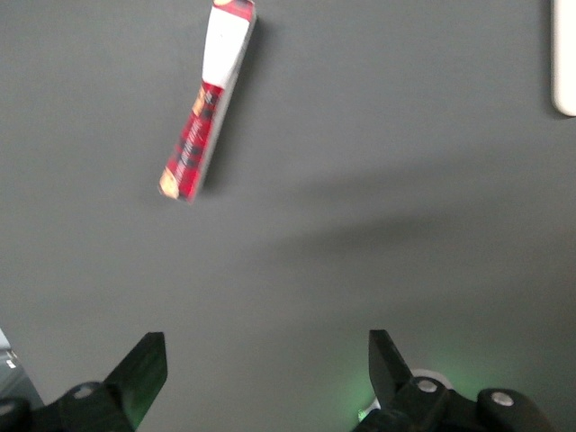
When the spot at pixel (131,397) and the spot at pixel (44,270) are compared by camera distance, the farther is the spot at pixel (44,270).
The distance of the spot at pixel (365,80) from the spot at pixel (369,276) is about twenty-nine centimetres.
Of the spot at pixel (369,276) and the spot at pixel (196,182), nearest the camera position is the spot at pixel (196,182).
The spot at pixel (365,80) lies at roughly forty-six centimetres from the camera.
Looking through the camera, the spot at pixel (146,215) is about fifty-two centimetres away.
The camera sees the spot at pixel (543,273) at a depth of fifty-five centimetres.
